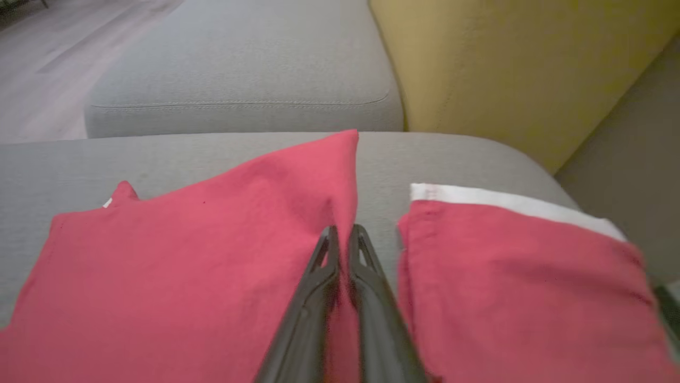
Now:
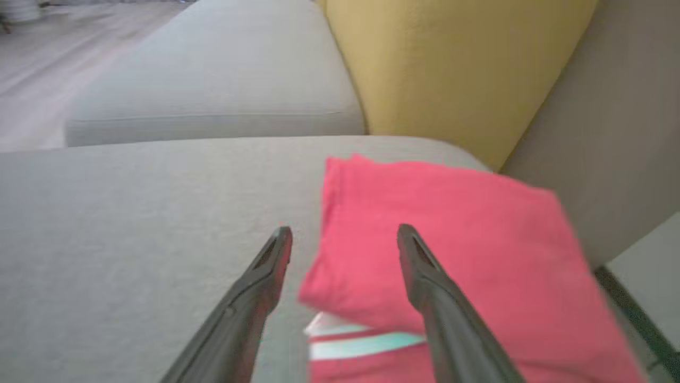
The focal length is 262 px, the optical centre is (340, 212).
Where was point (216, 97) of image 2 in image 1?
[241, 82]
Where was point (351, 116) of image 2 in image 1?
[390, 105]
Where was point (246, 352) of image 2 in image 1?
on the gripper
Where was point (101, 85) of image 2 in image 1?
[122, 67]
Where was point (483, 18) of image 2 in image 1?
out of view
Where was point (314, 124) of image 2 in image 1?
[348, 115]
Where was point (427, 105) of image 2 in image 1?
[483, 98]
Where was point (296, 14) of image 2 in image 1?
out of view
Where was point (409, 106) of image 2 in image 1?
[461, 99]
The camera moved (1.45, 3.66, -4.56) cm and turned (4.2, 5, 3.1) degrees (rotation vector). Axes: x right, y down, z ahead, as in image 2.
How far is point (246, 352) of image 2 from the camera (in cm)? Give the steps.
Match in image 1: it moves with the camera, so can't triangulate
Depth ≈ 6.7 cm
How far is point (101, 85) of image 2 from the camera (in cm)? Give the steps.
Match in image 1: (122, 67)
Lens distortion: too large to triangulate
Depth ≈ 46.7 cm
